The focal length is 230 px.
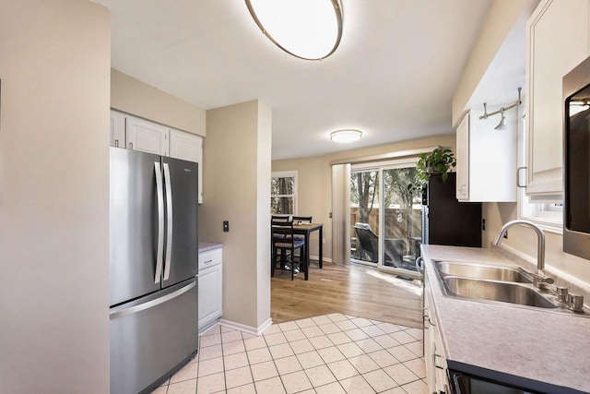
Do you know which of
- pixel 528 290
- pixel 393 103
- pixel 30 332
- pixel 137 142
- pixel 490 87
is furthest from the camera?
pixel 393 103

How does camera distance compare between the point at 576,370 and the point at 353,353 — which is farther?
the point at 353,353

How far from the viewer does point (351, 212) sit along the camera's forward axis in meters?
4.96

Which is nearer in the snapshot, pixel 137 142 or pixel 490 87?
pixel 490 87

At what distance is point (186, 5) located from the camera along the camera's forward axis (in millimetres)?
1233

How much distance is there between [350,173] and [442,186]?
2.43 m

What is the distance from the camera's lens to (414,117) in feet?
9.55

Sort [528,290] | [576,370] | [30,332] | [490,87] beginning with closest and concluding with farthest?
1. [576,370]
2. [30,332]
3. [528,290]
4. [490,87]

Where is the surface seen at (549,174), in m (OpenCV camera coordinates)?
(0.83, -0.07, 0.77)

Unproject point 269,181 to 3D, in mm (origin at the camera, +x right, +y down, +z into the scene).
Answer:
(-277, -171, 2557)

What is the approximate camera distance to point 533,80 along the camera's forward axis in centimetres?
87

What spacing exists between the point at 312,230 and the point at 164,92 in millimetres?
3022

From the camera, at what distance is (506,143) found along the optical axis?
173 cm

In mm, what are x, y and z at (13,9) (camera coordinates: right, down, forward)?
(-1173, -780, 975)

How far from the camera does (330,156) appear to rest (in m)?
5.12

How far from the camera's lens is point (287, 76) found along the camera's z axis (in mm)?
1921

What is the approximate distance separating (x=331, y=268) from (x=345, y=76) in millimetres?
3722

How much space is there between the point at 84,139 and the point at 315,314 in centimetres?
270

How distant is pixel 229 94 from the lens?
7.42 feet

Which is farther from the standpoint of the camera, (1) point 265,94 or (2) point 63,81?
(1) point 265,94

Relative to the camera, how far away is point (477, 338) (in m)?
0.79

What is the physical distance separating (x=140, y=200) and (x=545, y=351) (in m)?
2.06

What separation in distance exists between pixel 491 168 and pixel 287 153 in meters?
3.85
